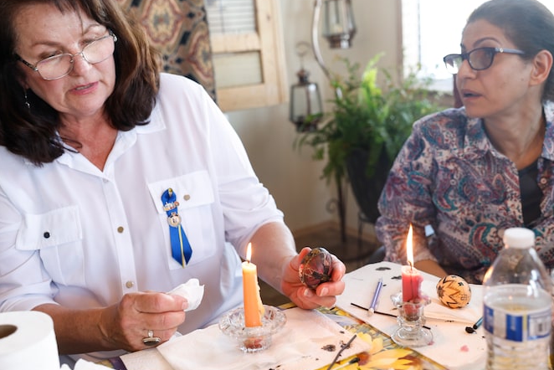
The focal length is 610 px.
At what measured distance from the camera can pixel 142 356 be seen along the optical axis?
1.06 metres

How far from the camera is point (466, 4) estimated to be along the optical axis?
286 centimetres

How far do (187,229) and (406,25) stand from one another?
83.1 inches

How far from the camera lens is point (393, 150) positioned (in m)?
2.73

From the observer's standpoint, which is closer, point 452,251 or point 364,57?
point 452,251

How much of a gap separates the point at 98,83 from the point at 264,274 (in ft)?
1.95

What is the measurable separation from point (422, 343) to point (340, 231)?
9.55ft

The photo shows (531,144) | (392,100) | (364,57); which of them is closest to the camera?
(531,144)

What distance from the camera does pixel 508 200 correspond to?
1614 millimetres

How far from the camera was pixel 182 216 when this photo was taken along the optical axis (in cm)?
151

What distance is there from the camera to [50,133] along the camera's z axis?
147 centimetres

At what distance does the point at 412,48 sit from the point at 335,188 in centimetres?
108

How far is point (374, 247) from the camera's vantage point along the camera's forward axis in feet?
11.8

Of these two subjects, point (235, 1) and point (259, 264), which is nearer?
point (259, 264)

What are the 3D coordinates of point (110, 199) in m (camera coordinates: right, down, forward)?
(-0.39, 0.03, 1.46)

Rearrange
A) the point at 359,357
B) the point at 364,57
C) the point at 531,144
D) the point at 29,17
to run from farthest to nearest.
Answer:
the point at 364,57 → the point at 531,144 → the point at 29,17 → the point at 359,357

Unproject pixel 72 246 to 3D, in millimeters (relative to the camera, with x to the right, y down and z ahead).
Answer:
(-480, 144, 1441)

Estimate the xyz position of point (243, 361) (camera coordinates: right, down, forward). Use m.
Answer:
(-0.05, 0.28, 0.99)

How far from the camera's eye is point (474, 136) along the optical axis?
1.68 meters

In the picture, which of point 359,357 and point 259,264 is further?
point 259,264

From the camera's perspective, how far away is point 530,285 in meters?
0.81

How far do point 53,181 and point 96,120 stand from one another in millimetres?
190

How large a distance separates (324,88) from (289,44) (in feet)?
1.22
